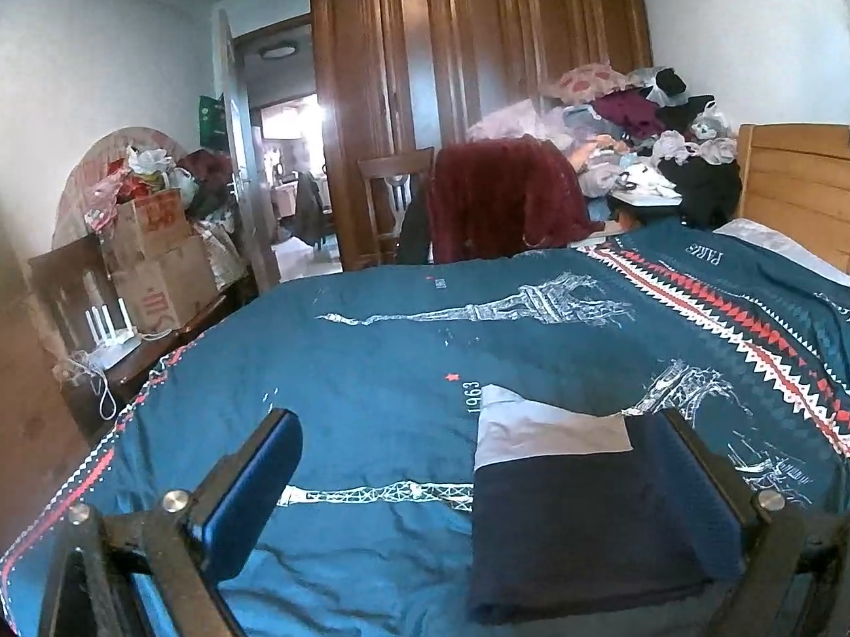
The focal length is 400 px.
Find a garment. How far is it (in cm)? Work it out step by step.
Position in the image: (500, 196)
Endpoints: (428, 207), (579, 187)
Size in pixels = √((579 - 428)² + (207 - 187)²) = 152 px
True size ≈ 63.2 cm
Distance from the camera = focal length × true size / size in pixels = 400 × 63.2 / 152 = 166.3 cm
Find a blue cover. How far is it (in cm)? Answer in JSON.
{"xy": [776, 358], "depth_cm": 59.6}
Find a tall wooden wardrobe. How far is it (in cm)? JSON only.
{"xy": [427, 42], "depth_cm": 179.3}
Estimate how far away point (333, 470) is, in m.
0.525
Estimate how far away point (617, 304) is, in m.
0.923
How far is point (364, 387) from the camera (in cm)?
72.3
